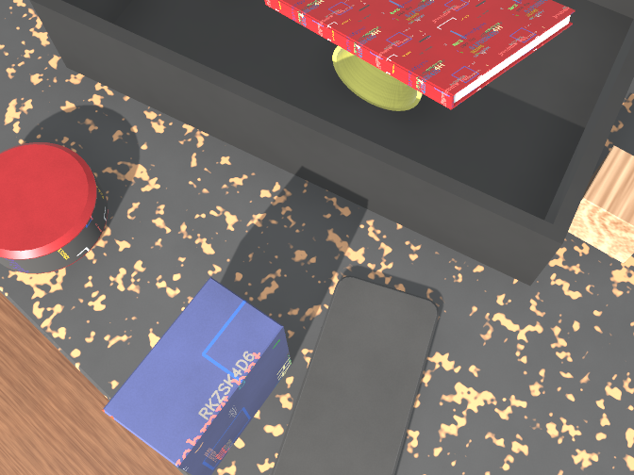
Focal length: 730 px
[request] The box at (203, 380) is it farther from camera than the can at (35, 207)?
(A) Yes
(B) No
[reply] (B)
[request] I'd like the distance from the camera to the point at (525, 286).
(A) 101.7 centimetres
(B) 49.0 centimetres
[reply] (B)
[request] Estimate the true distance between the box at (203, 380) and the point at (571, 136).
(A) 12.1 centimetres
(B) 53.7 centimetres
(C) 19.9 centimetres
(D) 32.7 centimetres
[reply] (D)
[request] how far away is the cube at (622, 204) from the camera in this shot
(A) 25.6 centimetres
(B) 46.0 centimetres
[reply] (B)
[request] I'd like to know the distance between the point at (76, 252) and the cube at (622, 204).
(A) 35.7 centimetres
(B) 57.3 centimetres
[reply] (A)
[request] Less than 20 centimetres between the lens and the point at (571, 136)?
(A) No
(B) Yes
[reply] (A)
